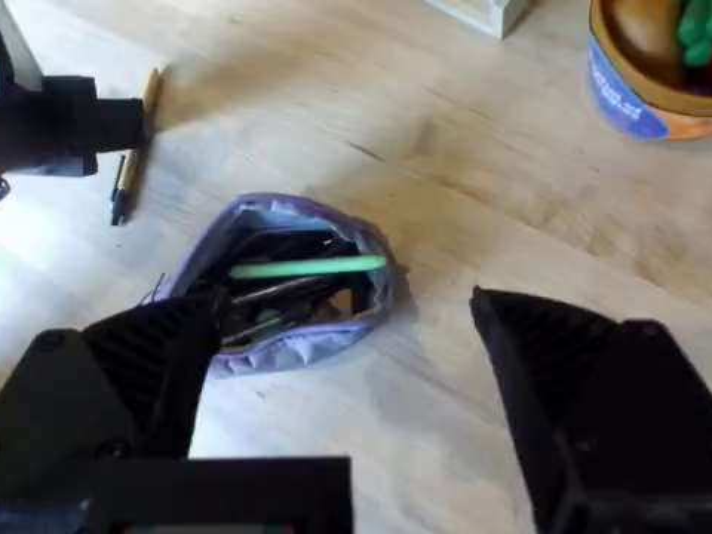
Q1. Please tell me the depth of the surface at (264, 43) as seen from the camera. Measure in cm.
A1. around 46.8 centimetres

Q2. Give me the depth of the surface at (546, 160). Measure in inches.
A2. around 15.8 inches

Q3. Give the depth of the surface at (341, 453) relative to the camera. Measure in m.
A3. around 0.410 metres

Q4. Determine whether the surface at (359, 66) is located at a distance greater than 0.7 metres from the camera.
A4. no

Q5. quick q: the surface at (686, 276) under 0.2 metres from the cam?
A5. no

